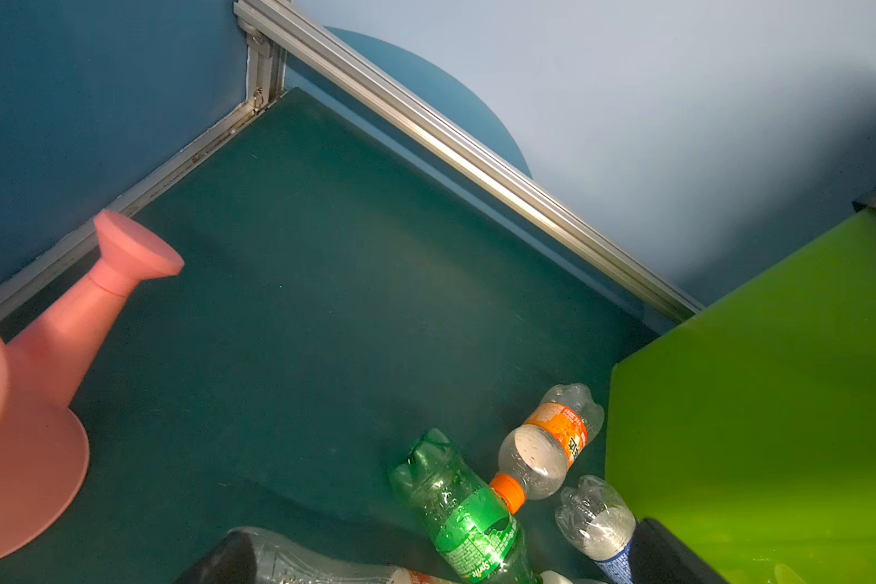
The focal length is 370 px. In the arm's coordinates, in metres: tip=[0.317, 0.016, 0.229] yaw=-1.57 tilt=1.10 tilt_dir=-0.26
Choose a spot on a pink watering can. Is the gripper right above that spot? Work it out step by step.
Pink watering can: pixel (0, 438)
Going straight down, the gripper lands at: (300, 565)
Error right in the image ~ -0.139 m
Error up in the image ~ 0.039 m
Image right, in the arm's axes = (cos(yaw), sin(yaw)) = (cos(-1.57), sin(-1.57)) = (0.001, -1.000)
Image up, in the arm's axes = (-sin(yaw), cos(yaw)) = (1.000, 0.001)
Move = error right * image right + error up * image up = -0.139 * (0.001, -1.000) + 0.039 * (1.000, 0.001) = (0.039, 0.139) m
Target = tip + move = (0.317, 0.016) + (0.039, 0.139) = (0.356, 0.155) m
Length of the move = sqrt(0.039**2 + 0.139**2) = 0.144 m
Lined up (within 0.02 m)? 0.144 >= 0.02, so no
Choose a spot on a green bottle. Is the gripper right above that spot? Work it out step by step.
Green bottle: pixel (471, 525)
Going straight down, the gripper lands at: (300, 565)
Error right in the image ~ 0.113 m
Error up in the image ~ 0.024 m
Image right, in the arm's axes = (cos(yaw), sin(yaw)) = (cos(-1.57), sin(-1.57)) = (0.001, -1.000)
Image up, in the arm's axes = (-sin(yaw), cos(yaw)) = (1.000, 0.001)
Move = error right * image right + error up * image up = 0.113 * (0.001, -1.000) + 0.024 * (1.000, 0.001) = (0.024, -0.113) m
Target = tip + move = (0.317, 0.016) + (0.024, -0.113) = (0.341, -0.097) m
Length of the move = sqrt(0.024**2 + (-0.113)**2) = 0.116 m
Lined up (within 0.02 m)? 0.116 >= 0.02, so no
